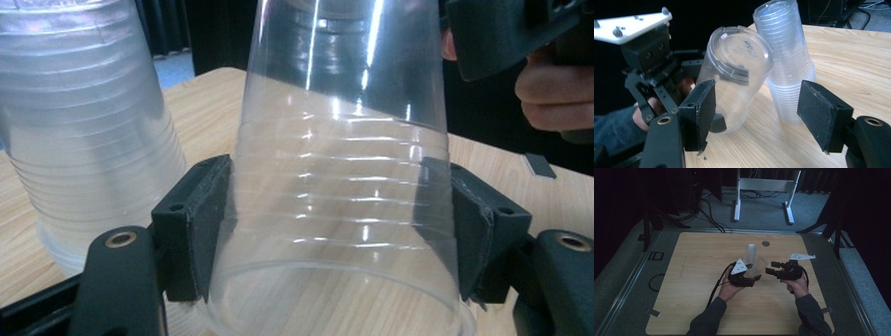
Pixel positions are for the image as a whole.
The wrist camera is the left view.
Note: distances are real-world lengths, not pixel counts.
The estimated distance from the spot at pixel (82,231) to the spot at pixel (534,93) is 9 inches.
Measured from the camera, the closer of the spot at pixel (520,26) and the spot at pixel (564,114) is the spot at pixel (520,26).
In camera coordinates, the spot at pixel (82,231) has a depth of 5 inches.
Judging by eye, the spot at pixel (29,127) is 4 inches from the camera.
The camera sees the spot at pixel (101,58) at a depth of 4 inches.
